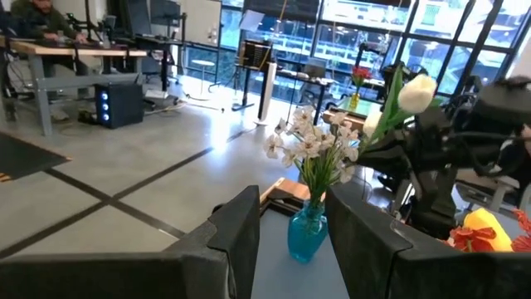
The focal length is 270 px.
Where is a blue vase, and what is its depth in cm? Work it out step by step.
Position in the image: (309, 224)
Edges: (307, 200), (307, 262)
Span in pixels = 262 - 200 = 62 px
Real span: about 13.4 cm
Distance = focal length * real span / span in pixels = 270 * 13.4 / 62 = 58.4 cm
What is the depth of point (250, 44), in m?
4.11
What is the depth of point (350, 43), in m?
4.23
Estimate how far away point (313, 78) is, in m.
4.24
